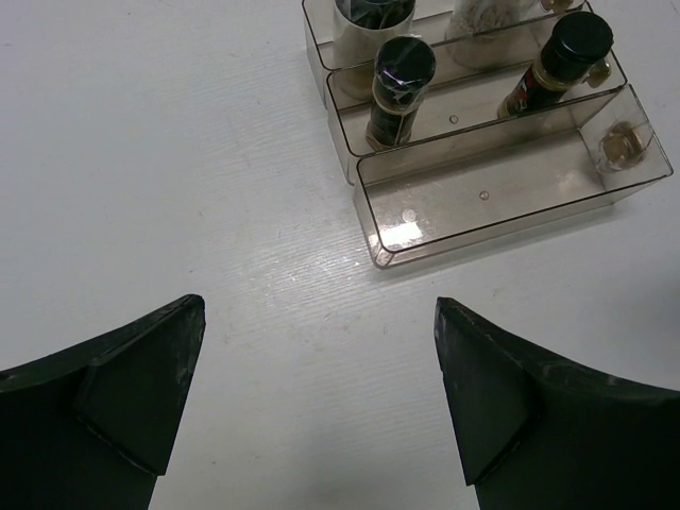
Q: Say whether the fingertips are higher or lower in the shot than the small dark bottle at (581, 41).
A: lower
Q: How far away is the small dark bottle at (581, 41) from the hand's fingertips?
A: ~27.7 centimeters
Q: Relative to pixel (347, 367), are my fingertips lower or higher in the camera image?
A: higher
